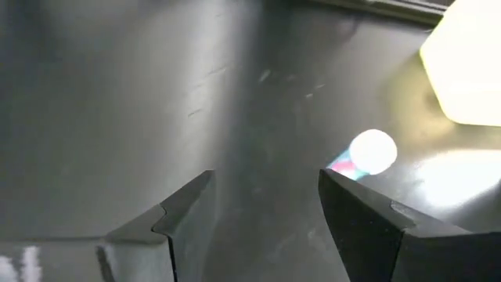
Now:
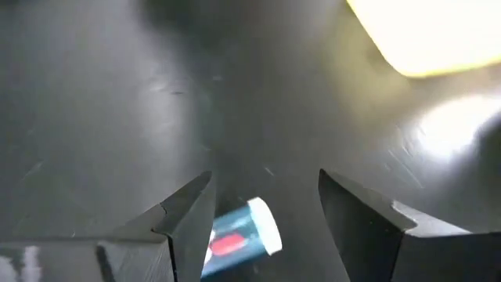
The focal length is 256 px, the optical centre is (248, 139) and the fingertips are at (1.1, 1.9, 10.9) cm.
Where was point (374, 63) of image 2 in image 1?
[431, 106]
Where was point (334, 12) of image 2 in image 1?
[406, 61]
